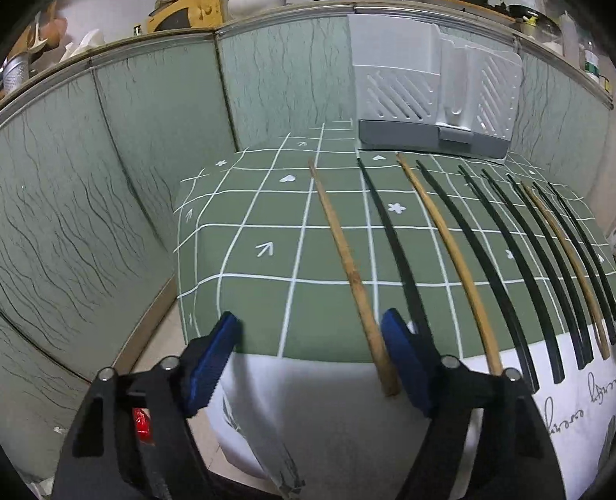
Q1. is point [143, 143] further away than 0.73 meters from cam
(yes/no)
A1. No

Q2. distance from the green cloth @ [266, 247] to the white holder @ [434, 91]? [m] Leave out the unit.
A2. 0.262

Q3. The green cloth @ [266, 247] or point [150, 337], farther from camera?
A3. point [150, 337]

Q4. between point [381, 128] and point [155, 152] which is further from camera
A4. point [155, 152]

